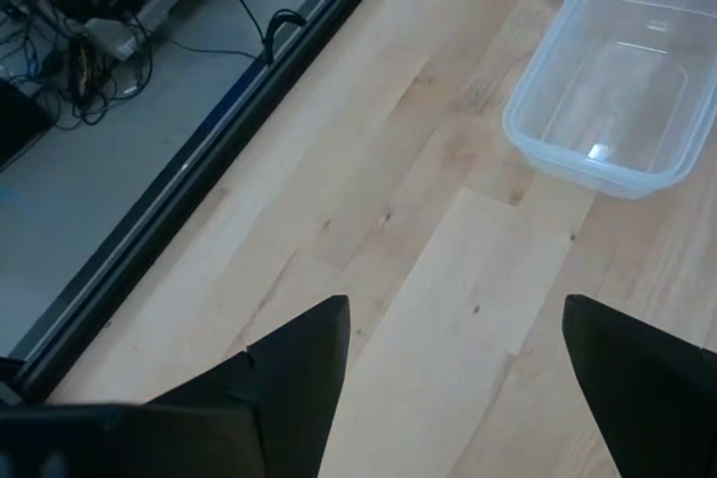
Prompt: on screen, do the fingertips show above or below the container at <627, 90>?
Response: Below

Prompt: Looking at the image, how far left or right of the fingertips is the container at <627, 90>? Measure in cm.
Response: Right 15.4cm

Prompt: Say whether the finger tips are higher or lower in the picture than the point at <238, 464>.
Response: Higher

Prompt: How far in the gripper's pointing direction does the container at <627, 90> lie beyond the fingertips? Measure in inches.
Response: 10.5in

